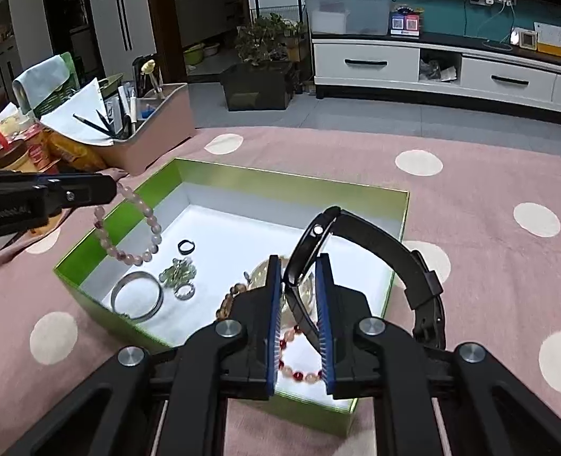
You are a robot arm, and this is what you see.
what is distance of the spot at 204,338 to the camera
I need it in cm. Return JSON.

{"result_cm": 7.6}

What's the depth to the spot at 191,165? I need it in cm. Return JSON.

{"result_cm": 37.4}

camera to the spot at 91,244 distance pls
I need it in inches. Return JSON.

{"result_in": 11.4}

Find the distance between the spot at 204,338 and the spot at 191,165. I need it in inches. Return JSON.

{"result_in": 12.8}

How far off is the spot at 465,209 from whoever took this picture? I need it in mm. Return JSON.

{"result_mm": 356}

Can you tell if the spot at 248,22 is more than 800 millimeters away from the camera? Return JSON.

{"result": true}

